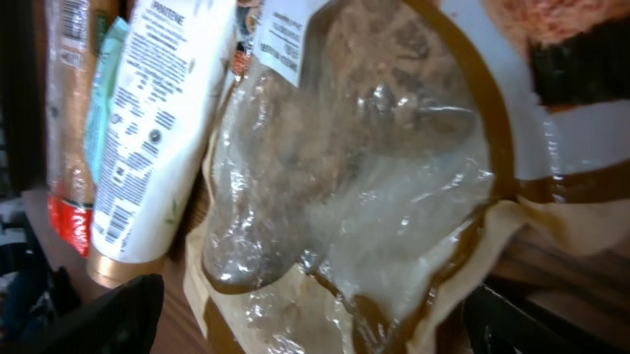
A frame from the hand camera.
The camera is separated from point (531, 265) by 87 mm.
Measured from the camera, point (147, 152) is 173 mm away.
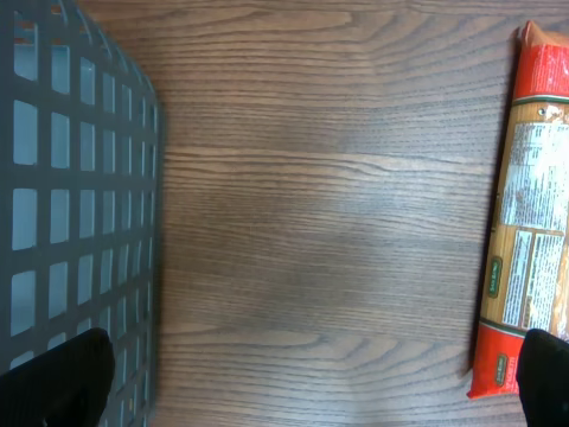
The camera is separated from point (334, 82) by 334 mm.
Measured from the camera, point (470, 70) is 317 mm away.
